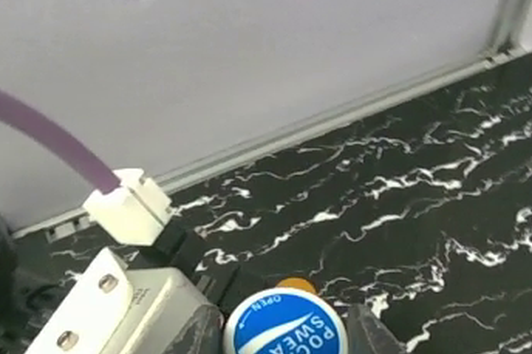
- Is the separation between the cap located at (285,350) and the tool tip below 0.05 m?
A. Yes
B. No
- A
